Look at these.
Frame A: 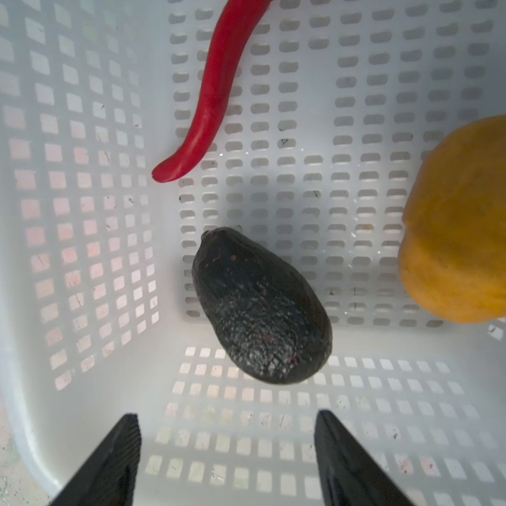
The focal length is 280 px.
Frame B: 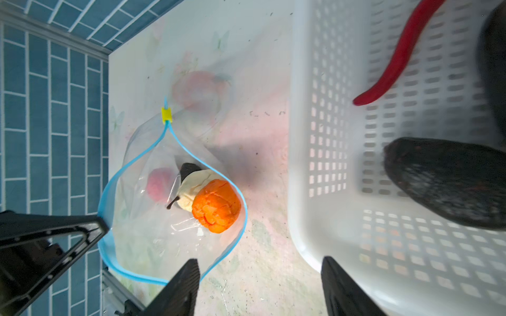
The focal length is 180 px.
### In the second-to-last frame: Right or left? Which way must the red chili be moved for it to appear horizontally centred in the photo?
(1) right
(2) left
(1)

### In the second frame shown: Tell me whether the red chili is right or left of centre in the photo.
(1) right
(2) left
(1)

